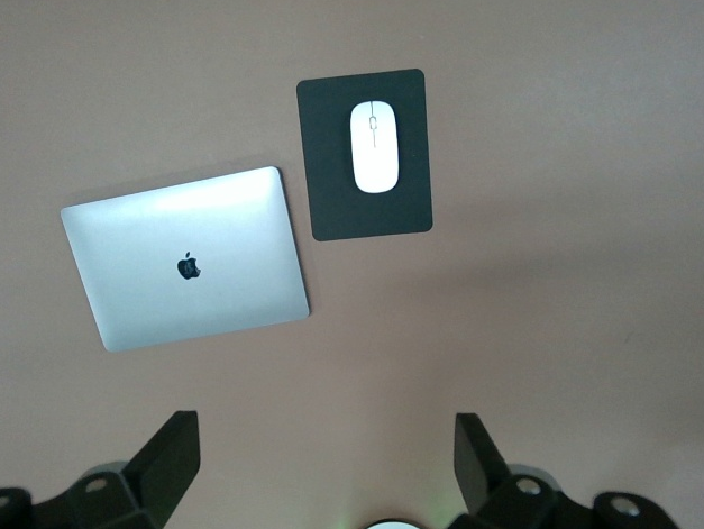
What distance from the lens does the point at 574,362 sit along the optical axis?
2.076 ft

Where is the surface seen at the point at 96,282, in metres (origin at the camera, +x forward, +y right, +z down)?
(0.608, -0.359, 0.025)

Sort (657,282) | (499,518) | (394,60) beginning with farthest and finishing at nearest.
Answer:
(657,282), (394,60), (499,518)

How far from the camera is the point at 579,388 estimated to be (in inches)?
25.23

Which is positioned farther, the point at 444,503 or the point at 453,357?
the point at 444,503

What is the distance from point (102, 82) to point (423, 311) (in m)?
0.52

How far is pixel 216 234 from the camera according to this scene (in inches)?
23.21

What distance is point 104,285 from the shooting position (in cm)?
60.8

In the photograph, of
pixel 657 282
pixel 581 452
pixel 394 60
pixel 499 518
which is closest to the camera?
pixel 499 518

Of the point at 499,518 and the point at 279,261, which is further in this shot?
the point at 279,261

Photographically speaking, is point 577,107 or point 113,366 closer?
point 577,107

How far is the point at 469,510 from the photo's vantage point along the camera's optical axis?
127mm

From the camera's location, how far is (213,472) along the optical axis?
2.209 feet

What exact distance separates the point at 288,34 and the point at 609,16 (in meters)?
0.40

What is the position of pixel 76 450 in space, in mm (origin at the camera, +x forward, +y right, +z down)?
(668, -427, 290)

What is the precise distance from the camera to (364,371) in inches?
25.10

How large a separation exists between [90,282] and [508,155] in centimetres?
60.0

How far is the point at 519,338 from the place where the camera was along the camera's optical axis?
2.053 ft

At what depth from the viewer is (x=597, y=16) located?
1.781ft

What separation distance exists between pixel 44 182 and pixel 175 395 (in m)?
0.35

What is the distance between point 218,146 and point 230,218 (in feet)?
0.31

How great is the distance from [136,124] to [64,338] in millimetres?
329

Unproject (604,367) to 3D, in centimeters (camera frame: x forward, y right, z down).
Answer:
(63.4, 37.3, 15.3)
